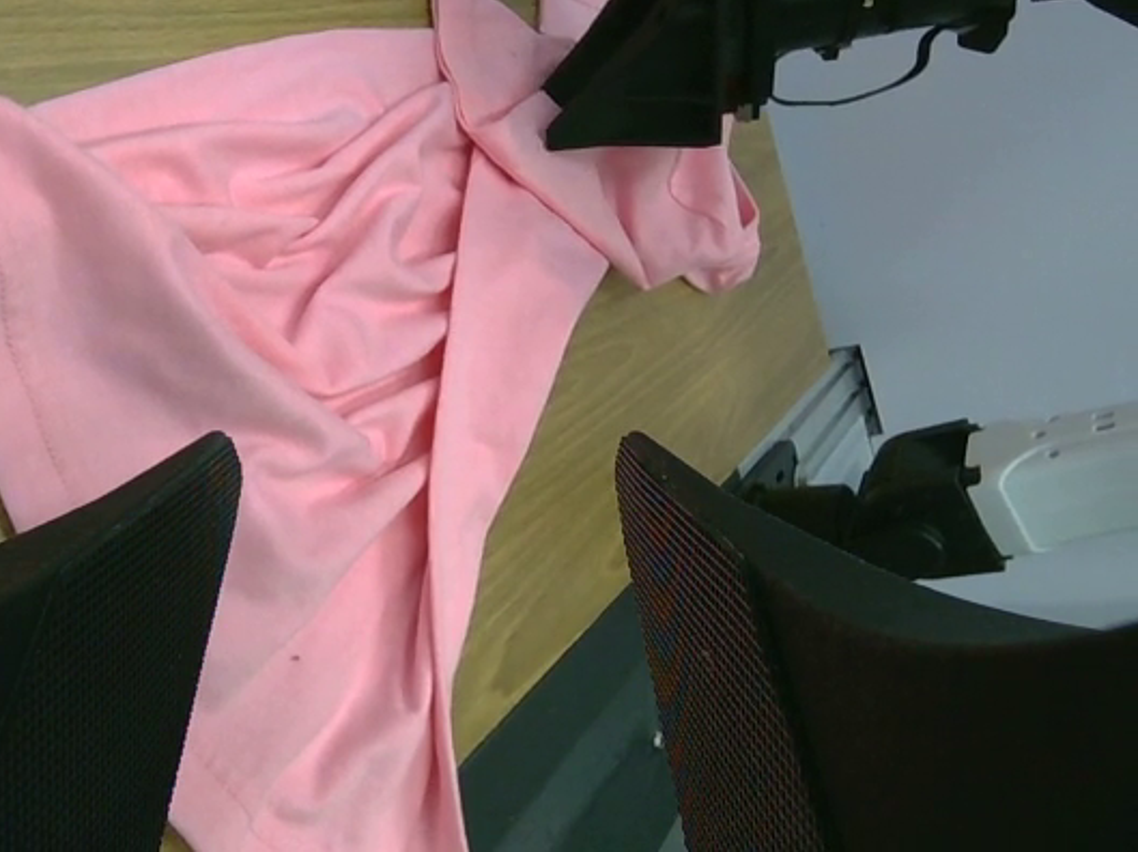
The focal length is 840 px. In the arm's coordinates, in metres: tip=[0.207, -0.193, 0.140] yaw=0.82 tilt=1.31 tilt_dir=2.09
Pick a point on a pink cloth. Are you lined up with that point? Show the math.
Pink cloth: at (315, 248)
Where the gripper would land if it went straight down: (82, 496)
Offset right in the picture ~ 0.073 m
Offset up in the picture ~ 0.096 m
Picture right, in the arm's axes = (cos(yaw), sin(yaw)) = (cos(0.82), sin(0.82)) = (0.682, 0.731)
Picture up, in the arm's axes = (-sin(yaw), cos(yaw)) = (-0.731, 0.682)
Move = offset right * picture right + offset up * picture up = 0.073 * (0.682, 0.731) + 0.096 * (-0.731, 0.682) = (-0.020, 0.119) m
Goal = tip + move = (0.207, -0.193) + (-0.020, 0.119) = (0.187, -0.074) m
Length of the move = sqrt((-0.020)**2 + 0.119**2) = 0.121 m
Lined up (within 0.02 m)? 0.121 >= 0.02, so no
